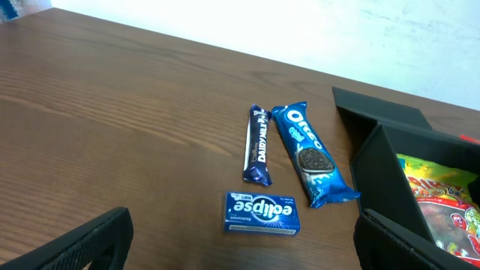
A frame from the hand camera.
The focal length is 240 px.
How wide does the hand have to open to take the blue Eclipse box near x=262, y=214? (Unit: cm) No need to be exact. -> 4 cm or so.
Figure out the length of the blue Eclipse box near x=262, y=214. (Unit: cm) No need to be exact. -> About 7 cm, I think.
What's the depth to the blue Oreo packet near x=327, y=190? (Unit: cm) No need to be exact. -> 27 cm from the camera.
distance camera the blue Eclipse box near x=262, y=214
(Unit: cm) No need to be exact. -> Close to 25 cm.
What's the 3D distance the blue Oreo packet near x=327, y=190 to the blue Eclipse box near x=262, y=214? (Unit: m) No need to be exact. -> My estimate is 0.08 m.
